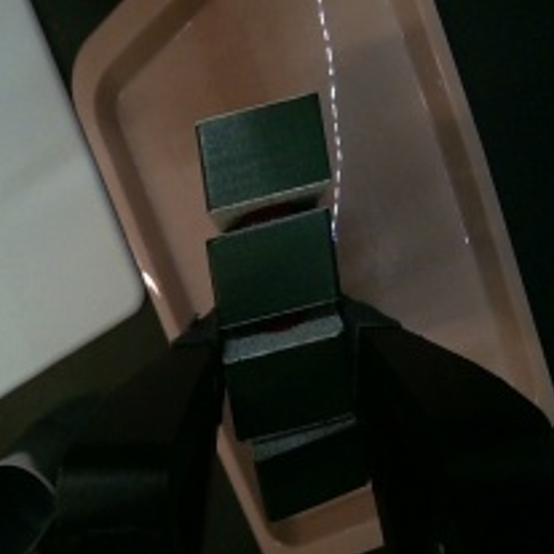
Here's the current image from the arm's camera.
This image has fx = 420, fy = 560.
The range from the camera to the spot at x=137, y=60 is 18.9 centimetres.
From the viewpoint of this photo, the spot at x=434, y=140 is 19.2 centimetres away.
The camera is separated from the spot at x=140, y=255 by 19.7 centimetres.
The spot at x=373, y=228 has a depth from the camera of 19.9 centimetres.
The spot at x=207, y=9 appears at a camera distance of 18.7 centimetres.
